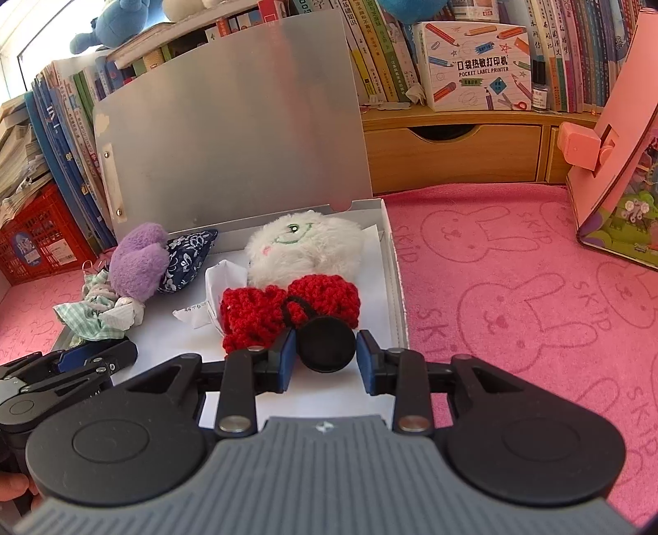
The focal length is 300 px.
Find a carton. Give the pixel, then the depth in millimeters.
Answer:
[473, 66], 229 millimeters

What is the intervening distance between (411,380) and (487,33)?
12.34 inches

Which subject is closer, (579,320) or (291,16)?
(579,320)

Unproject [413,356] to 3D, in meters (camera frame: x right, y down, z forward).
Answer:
(0.029, 0.031, 0.094)

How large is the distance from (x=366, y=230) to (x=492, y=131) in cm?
17.3

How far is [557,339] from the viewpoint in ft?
0.518

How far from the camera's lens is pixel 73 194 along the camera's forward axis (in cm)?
31.2

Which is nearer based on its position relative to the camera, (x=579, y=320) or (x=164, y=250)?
(x=579, y=320)

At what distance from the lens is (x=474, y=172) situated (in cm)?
28.9

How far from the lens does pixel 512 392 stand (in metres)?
0.065

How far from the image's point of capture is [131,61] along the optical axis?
0.792 feet

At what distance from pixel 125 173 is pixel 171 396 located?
0.333 meters

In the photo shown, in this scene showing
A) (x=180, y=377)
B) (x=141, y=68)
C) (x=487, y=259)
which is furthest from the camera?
(x=141, y=68)

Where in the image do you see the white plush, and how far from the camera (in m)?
(304, 251), 0.211 m

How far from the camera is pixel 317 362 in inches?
5.54

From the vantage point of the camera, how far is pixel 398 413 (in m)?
0.061

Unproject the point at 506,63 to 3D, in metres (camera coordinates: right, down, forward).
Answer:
(0.181, -0.199, 0.218)

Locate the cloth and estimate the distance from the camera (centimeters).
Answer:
[535,313], 17.8 centimeters

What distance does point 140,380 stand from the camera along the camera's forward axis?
7.0 centimetres

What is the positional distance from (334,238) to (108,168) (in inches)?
11.53
